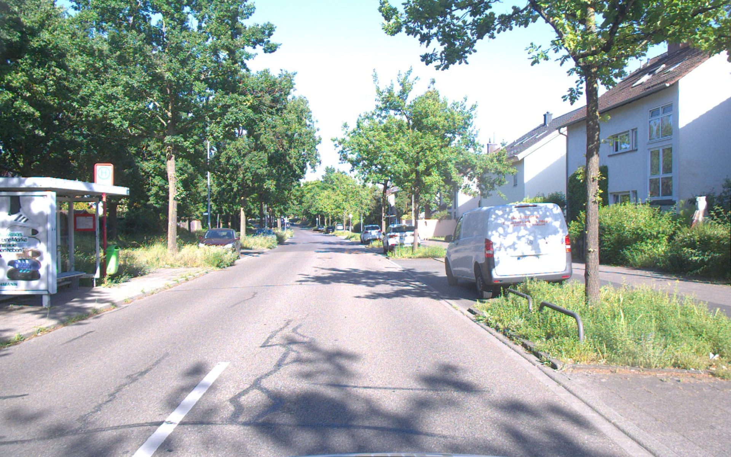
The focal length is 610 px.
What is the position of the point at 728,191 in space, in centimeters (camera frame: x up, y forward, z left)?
(133, 2576, -1498)

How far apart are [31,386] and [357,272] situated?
1441cm

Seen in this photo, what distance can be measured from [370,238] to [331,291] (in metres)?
41.2

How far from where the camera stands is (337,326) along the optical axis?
9443mm

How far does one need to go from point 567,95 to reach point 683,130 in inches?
747

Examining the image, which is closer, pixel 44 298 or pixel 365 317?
pixel 365 317

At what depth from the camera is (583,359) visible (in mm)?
6857

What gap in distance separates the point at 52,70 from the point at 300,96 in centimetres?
3010

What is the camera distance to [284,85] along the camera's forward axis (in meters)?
25.2

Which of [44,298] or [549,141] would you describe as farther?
[549,141]

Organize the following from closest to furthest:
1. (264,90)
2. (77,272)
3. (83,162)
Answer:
(77,272) < (264,90) < (83,162)

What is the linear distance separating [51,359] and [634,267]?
16.1 m

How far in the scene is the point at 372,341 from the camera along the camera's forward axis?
832 cm

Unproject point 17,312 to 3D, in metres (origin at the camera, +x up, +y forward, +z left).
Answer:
(-1.56, 11.47, 6.61)

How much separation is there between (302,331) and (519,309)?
3.32 m

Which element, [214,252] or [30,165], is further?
[30,165]

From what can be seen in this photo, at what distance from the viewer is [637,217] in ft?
63.7

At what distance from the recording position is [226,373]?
649 centimetres

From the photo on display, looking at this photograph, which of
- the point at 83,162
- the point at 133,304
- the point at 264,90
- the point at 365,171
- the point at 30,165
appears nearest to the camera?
the point at 133,304

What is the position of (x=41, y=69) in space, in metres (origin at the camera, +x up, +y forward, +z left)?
(4.72, 19.61, 10.52)

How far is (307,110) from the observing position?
155ft

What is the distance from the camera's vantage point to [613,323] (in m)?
7.19

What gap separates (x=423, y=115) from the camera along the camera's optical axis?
98.0 ft
